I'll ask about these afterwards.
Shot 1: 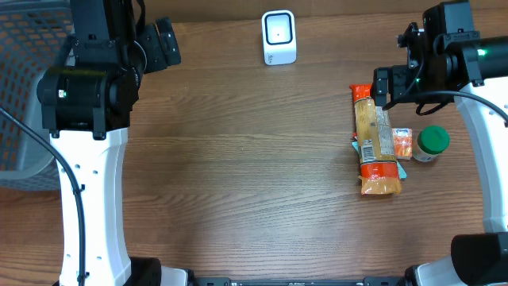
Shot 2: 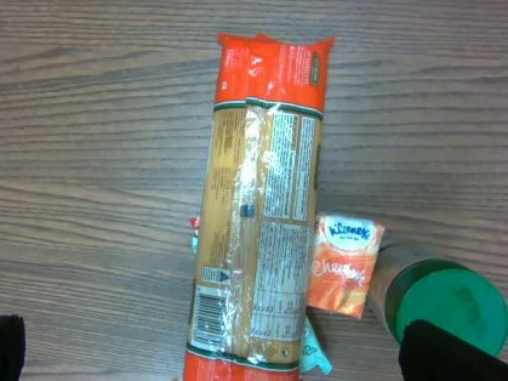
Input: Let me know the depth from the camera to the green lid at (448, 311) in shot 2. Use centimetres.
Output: approximately 25 cm
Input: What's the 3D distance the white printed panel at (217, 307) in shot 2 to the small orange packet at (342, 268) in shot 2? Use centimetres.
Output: approximately 10 cm
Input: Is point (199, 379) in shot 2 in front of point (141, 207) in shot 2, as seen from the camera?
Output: yes
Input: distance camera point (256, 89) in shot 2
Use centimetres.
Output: approximately 28 cm
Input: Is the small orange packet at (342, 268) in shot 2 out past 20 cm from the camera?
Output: yes
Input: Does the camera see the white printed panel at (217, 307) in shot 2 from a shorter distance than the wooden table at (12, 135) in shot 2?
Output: yes
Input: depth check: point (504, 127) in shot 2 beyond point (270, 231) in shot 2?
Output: yes
